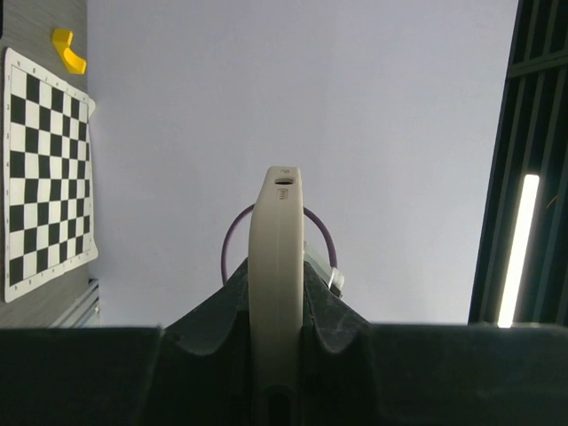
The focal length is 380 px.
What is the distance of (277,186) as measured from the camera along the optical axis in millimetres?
103

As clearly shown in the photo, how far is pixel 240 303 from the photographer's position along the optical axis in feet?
0.299

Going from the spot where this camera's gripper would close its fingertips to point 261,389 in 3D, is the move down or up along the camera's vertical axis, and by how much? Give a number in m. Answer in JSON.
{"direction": "down", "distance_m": 0.020}

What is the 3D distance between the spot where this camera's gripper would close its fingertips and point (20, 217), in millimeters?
536

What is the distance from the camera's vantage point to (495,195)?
2.677 metres

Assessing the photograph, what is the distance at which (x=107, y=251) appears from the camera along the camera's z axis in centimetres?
86.1

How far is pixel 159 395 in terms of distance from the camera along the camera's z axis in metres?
0.038

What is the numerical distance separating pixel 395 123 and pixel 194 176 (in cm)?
47.5

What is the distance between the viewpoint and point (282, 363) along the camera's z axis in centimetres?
8.3

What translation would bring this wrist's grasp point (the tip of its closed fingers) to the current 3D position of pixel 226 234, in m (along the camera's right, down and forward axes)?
(-0.125, 0.030, 0.714)

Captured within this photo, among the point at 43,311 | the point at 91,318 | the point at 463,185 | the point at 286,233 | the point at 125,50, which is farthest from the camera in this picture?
the point at 463,185

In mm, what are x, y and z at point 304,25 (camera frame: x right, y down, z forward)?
(45, -405, 823)

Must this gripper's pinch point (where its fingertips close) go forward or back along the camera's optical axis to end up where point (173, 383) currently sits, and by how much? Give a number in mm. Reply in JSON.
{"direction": "back", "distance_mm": 107}

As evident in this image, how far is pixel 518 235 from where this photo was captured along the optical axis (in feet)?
7.817

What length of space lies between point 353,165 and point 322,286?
0.815 m

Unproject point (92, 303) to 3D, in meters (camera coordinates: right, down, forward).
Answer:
(-0.424, 0.201, 0.840)

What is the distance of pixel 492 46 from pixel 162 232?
87.0 cm

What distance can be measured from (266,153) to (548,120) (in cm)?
223.0

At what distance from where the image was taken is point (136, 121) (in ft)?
2.683

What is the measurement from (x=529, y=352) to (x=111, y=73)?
0.905 m

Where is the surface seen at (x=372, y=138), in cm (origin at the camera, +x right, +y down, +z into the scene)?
(20.4, -17.2, 88.7)

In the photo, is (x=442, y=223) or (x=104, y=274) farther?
(x=442, y=223)

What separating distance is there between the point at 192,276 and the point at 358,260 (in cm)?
40.3

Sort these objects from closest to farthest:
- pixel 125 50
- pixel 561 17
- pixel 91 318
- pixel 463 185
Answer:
pixel 125 50
pixel 91 318
pixel 463 185
pixel 561 17

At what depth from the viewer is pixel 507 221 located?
2.574 m

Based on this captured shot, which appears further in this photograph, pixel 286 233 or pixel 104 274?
pixel 104 274

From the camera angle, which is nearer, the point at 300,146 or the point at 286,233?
the point at 286,233
